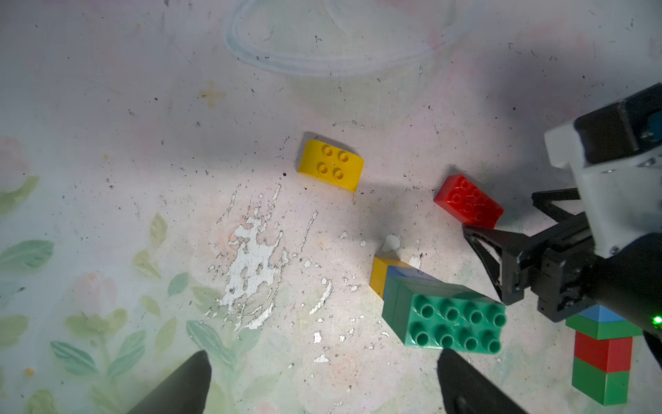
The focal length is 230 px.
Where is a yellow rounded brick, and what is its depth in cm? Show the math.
Position in the image: (331, 166)
Endpoints: (302, 154), (360, 175)
Size in pixels = sqrt((360 - 302)**2 + (175 - 154)**2) = 62 px
Physical size ~ 6.1 cm
Distance from the camera = focal length * physical size / size in pixels = 230 * 6.1 / 62 = 22.6 cm
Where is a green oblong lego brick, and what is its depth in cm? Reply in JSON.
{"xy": [450, 316], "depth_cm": 14.1}
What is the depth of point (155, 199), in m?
0.22
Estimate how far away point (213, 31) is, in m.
0.22
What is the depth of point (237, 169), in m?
0.23
